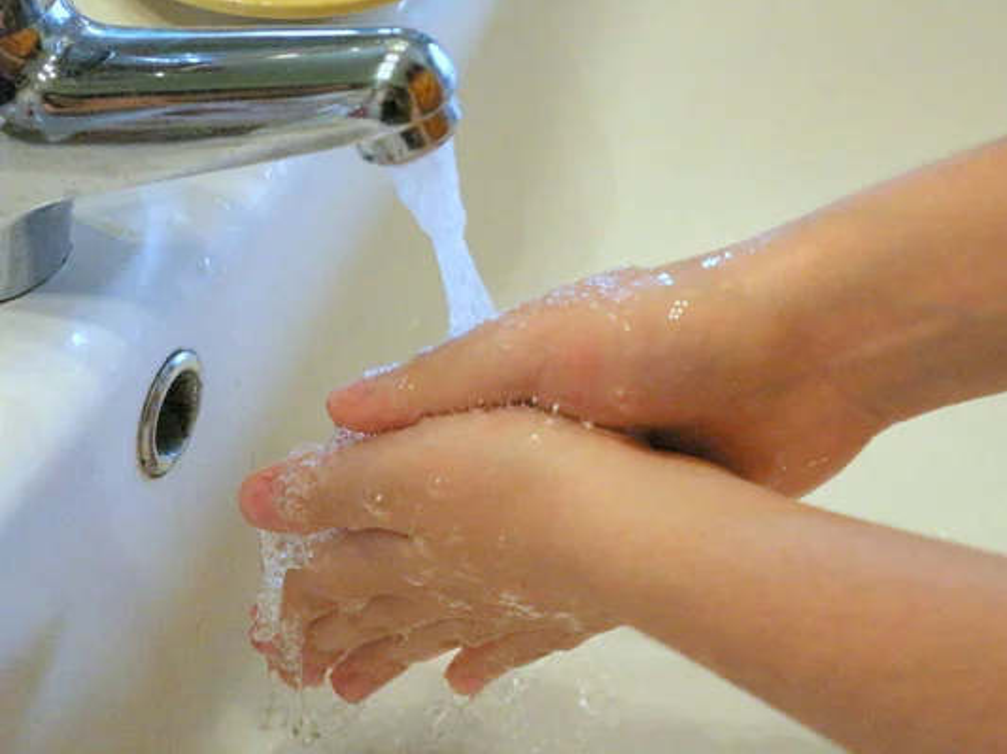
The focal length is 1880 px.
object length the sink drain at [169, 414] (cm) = 3
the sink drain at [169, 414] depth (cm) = 43
